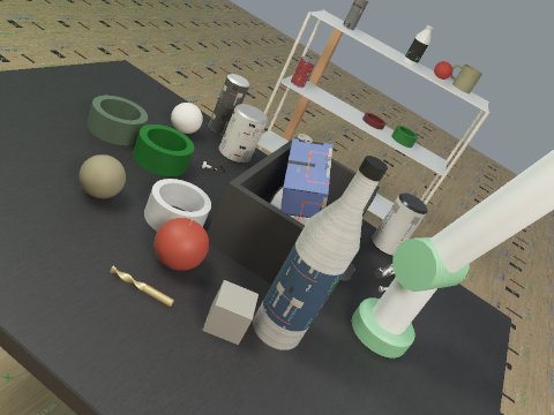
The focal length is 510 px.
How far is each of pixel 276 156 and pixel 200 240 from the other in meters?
0.265

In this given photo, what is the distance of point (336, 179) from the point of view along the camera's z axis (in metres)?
1.033

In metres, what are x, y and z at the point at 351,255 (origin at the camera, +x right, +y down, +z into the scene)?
(0.094, 0.060, 0.642)

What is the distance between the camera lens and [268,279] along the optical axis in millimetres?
830

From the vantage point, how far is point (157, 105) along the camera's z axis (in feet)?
3.864

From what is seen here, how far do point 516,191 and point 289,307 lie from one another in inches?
12.82

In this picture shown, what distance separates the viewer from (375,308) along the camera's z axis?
2.669 ft

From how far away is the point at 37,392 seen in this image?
1.351 m

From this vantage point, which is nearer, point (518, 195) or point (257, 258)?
point (518, 195)

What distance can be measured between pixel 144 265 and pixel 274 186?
386 mm

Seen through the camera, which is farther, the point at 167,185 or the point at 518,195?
the point at 167,185

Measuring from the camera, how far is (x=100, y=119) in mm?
952

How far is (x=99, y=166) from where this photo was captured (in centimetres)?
78.9

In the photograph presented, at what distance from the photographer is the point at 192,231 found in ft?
2.425

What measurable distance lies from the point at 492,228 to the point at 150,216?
50.8 centimetres

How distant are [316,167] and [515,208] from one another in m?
0.367

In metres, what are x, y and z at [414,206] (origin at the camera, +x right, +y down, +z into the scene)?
(0.273, -0.001, 1.005)

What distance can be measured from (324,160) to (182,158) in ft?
0.861

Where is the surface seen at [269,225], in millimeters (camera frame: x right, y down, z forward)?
(-11, 28, 791)

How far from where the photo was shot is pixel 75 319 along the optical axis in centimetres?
62.9
